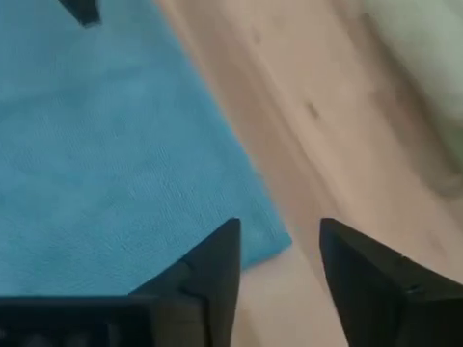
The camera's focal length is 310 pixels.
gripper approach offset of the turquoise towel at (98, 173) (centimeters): 7.1
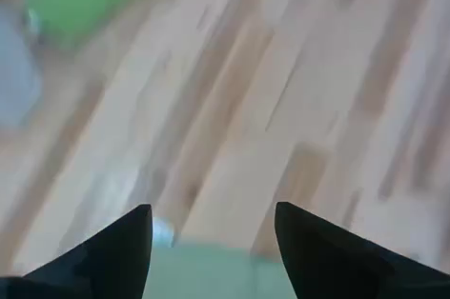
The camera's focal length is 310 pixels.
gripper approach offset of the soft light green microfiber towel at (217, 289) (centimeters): 20.0
